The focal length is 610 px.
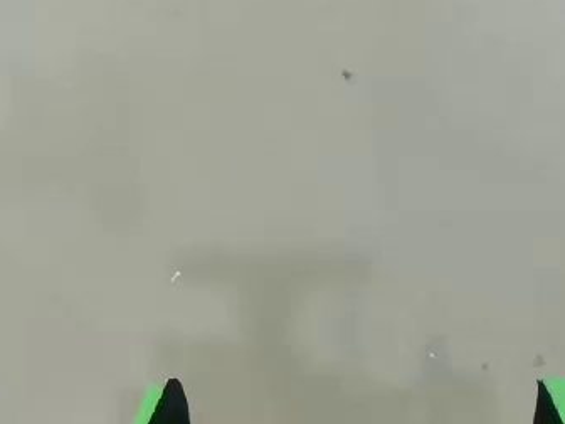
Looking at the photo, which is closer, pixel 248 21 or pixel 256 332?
pixel 256 332

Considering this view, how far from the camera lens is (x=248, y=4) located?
10.60 inches

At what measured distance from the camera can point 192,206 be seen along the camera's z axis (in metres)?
0.25

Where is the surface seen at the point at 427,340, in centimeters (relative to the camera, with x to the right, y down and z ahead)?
(6.0, 5.4, 24.8)

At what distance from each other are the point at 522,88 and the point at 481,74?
2.1 centimetres

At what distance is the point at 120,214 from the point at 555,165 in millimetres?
196

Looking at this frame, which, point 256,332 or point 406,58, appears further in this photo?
point 406,58

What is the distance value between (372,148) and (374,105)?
0.066ft

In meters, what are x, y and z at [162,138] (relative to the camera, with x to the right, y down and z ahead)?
(-0.052, -0.031, 0.258)

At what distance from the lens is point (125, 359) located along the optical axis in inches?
9.57

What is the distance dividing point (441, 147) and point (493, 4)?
0.266 ft

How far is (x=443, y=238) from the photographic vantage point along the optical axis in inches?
10.05

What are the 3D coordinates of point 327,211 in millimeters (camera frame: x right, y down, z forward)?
(19, 0, 255)

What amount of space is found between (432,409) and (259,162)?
128 mm

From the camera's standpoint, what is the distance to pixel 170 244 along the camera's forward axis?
25.1cm

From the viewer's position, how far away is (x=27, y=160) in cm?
25.4

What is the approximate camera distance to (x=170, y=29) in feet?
0.87

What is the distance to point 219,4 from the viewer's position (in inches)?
10.58

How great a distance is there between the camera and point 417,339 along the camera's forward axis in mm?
248

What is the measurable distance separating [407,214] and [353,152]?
0.04 m
